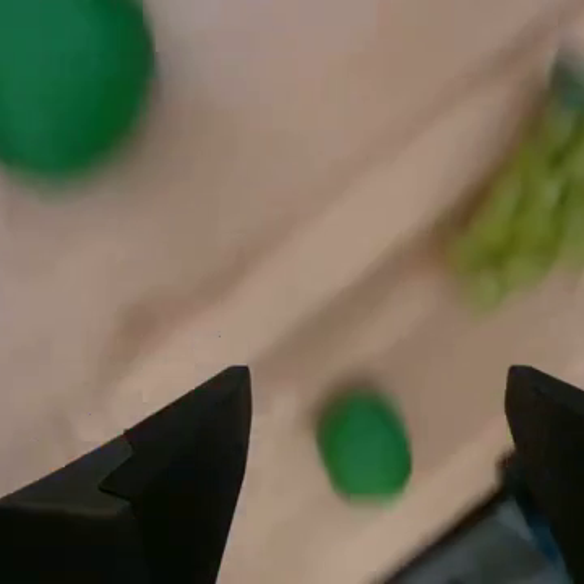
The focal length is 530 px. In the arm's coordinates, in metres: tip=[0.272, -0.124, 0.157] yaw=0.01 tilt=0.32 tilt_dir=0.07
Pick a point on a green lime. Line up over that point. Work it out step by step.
Green lime: at (44, 62)
Where the gripper would land: (248, 235)
Offset right in the picture: about -0.068 m
Offset up in the picture: about 0.071 m
Picture right, in the arm's axes = (cos(yaw), sin(yaw)) = (cos(0.01), sin(0.01)) = (1.000, 0.010)
Picture up, in the arm's axes = (-sin(yaw), cos(yaw)) = (-0.010, 1.000)
Move = offset right * picture right + offset up * picture up = -0.068 * (1.000, 0.010) + 0.071 * (-0.010, 1.000) = (-0.069, 0.070) m
Target = tip + move = (0.272, -0.124) + (-0.069, 0.070) = (0.203, -0.054) m
Distance to move = sqrt((-0.069)^2 + 0.070^2) = 0.098 m
Already lined up (within 0.02 m)? 0.098 >= 0.02, so no
